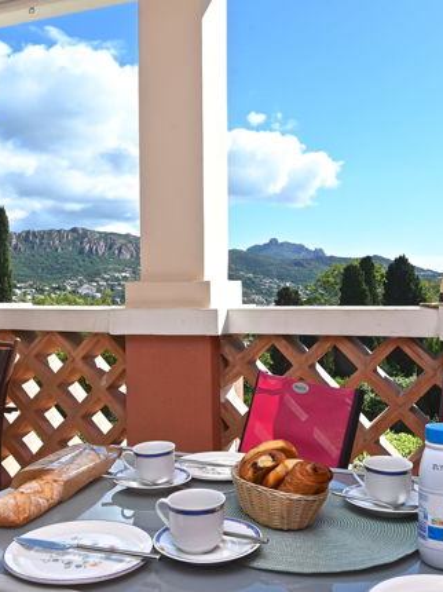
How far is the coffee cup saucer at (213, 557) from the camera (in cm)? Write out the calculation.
Edge pixels: (156, 550), (264, 535)
True size ≈ 11.7 cm
Size in pixels = √((264 − 156)² + (550 − 535)²) = 109 px
Focal length ≈ 610 px
Depth = focal length × true size ÷ size in pixels = 610 × 11.7 ÷ 109 = 65.5 cm
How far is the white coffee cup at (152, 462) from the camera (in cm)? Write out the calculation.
Edge pixels: (121, 456), (175, 456)
True size ≈ 8.1 cm
Size in pixels = 175 − 121 = 54 px
Depth = focal length × true size ÷ size in pixels = 610 × 8.1 ÷ 54 = 91.5 cm
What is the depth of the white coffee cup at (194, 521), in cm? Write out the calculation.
Edge pixels: (154, 508), (225, 508)
True size ≈ 7.4 cm
Size in pixels = 225 − 154 = 71 px
Depth = focal length × true size ÷ size in pixels = 610 × 7.4 ÷ 71 = 63.6 cm
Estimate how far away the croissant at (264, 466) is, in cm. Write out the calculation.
Edge pixels: (246, 480), (276, 451)
True size ≈ 5.3 cm
Size in pixels = √((276 − 246)² + (480 − 451)²) = 42 px
Depth = focal length × true size ÷ size in pixels = 610 × 5.3 ÷ 42 = 77.0 cm
